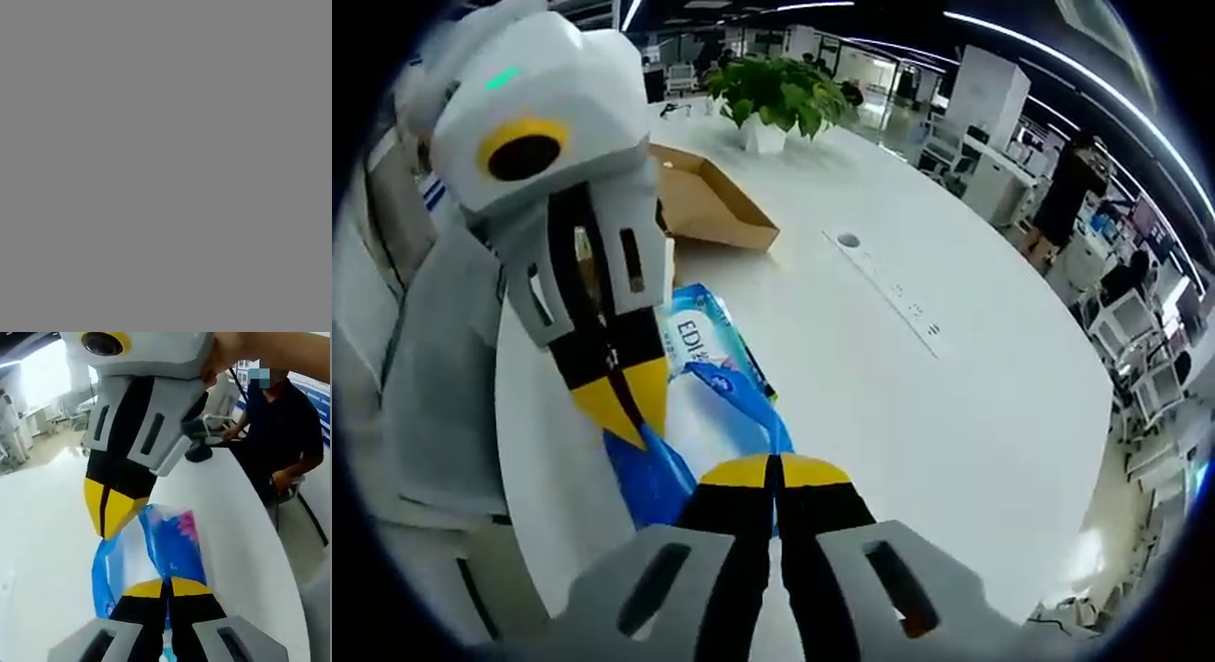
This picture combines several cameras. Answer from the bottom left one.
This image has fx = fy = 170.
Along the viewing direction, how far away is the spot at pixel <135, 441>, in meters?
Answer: about 0.098m
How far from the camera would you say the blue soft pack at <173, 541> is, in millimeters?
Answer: about 135mm
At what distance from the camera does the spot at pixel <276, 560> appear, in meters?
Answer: about 0.245m
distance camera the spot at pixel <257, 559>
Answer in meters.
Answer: about 0.254m
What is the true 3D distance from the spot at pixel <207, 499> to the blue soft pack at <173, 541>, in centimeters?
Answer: about 25.1cm
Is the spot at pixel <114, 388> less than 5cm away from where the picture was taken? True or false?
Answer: false
